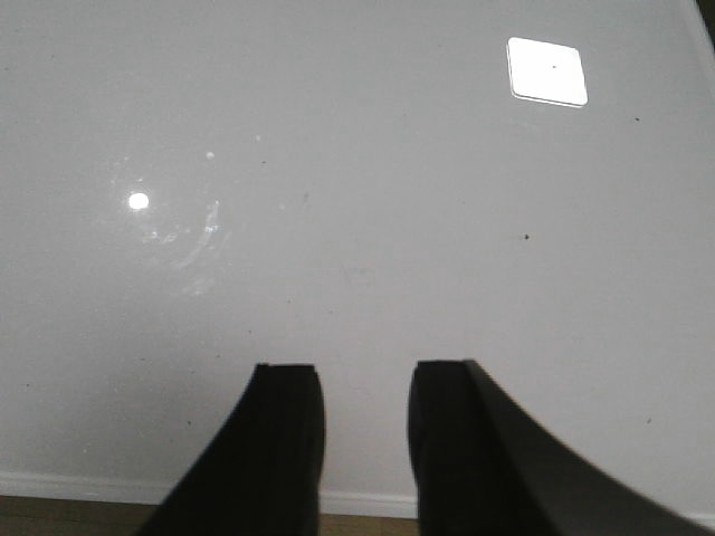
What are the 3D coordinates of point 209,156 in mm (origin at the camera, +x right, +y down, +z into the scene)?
(-94, -64, 359)

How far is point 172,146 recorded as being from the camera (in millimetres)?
358

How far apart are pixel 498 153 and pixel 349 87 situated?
0.120 meters

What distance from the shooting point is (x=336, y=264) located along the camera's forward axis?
1.109ft

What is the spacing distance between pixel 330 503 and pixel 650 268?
262 millimetres

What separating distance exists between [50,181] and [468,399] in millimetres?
319

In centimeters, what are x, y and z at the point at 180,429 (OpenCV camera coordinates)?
(-8.8, 8.8, 28.0)

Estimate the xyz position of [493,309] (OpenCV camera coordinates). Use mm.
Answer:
(86, 34, 341)

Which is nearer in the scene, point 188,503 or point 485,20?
point 188,503

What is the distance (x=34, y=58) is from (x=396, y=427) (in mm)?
335

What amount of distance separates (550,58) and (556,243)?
0.589ft

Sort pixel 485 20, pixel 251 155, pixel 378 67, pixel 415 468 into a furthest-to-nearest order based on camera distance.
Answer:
pixel 485 20
pixel 378 67
pixel 251 155
pixel 415 468

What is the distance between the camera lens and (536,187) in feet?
1.289

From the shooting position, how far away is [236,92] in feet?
1.272

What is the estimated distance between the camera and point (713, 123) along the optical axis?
0.456 metres

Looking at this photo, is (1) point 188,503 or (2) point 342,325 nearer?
(1) point 188,503

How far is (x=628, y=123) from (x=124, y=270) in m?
0.386

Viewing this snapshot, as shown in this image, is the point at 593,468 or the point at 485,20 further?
the point at 485,20

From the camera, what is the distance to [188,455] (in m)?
0.275

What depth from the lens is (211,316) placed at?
309 mm

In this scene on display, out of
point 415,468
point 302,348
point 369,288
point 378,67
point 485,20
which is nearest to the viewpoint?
point 415,468

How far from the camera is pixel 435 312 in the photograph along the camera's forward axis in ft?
1.095

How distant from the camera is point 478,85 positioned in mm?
431
